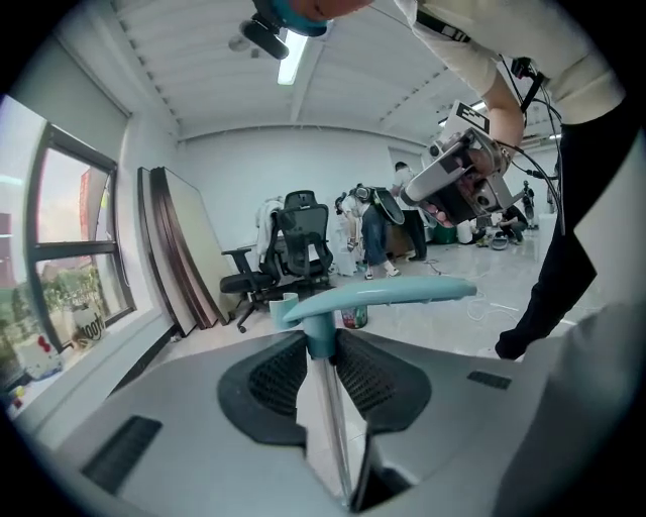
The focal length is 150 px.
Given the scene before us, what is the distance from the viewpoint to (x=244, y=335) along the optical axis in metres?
1.303

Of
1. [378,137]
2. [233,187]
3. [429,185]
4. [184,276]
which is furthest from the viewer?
[378,137]

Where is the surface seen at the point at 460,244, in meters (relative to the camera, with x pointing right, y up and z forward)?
(2.995, 0.251, 2.653)

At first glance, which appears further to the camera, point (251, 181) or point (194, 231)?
point (251, 181)

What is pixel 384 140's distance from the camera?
118.57 inches

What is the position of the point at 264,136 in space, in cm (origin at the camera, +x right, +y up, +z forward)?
(-106.0, 218.5, 226.3)

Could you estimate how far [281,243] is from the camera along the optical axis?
5.534ft

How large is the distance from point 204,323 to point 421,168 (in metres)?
5.719

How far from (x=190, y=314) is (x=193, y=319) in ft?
0.258

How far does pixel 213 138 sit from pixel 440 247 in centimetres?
492.6

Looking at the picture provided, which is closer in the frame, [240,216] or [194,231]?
[194,231]

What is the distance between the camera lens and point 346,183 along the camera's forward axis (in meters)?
2.801

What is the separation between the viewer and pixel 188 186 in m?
1.652

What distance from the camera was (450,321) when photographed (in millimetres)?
879

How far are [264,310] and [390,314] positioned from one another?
1.440m

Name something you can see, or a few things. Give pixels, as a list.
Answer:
- teal bar (379, 294)

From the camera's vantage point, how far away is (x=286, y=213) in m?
1.420

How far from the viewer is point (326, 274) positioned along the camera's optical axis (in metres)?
1.648
